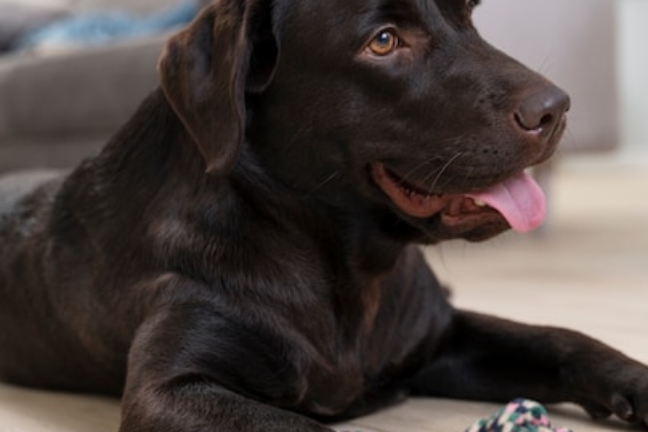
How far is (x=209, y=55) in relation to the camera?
1454 millimetres

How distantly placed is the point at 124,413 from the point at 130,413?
21 millimetres

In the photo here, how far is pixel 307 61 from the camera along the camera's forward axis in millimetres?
1449

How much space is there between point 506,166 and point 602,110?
259 centimetres

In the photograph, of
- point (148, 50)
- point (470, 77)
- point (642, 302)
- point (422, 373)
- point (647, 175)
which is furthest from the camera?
point (647, 175)

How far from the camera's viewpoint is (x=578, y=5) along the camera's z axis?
3726 mm

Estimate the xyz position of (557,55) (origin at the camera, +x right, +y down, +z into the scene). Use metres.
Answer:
(0.72, -0.50, 3.63)

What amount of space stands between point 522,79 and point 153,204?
532 mm

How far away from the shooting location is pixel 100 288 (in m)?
1.61

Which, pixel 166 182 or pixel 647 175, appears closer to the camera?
pixel 166 182

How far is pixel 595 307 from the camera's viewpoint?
2.49 meters

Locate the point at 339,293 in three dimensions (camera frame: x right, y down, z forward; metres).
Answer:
(0.02, 0.10, 1.53)

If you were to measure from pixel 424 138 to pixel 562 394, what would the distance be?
453 millimetres

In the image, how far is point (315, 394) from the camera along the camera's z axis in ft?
4.96

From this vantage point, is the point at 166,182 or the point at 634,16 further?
the point at 634,16

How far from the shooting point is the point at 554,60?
359cm

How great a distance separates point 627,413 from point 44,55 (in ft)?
9.40

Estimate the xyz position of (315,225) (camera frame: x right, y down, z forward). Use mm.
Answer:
(-11, 12, 1512)

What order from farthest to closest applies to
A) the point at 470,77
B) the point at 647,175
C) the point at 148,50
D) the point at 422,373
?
the point at 647,175, the point at 148,50, the point at 422,373, the point at 470,77

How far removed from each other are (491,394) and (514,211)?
16.0 inches

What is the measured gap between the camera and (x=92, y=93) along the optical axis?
354 centimetres

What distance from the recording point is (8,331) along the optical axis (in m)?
1.89

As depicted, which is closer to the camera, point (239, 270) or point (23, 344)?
point (239, 270)
